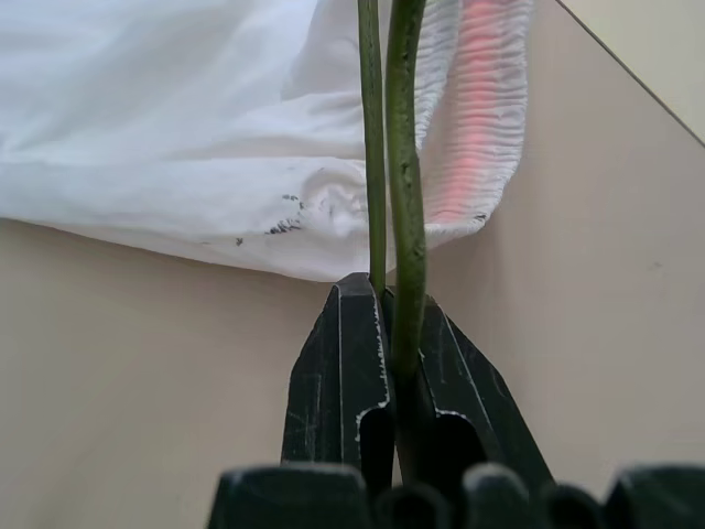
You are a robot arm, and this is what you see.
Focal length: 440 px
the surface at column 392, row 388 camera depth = 0.061 m
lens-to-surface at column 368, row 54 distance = 0.082 m
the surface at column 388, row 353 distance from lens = 0.066 m
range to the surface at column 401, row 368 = 0.065 m
